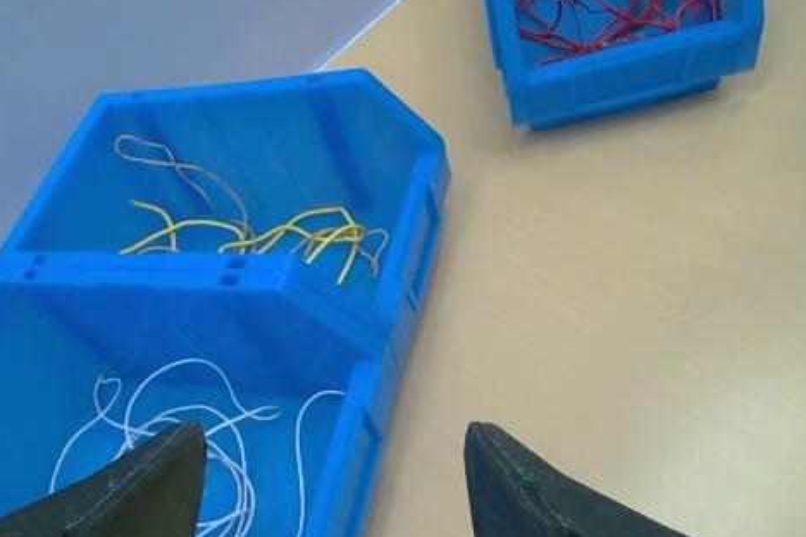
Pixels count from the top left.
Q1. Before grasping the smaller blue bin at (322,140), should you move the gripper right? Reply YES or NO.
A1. NO.

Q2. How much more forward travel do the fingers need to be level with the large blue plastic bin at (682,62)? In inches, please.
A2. 12.7 in.

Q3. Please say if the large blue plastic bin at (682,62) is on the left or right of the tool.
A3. Right.

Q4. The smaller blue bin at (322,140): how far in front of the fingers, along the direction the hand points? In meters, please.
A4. 0.301 m.

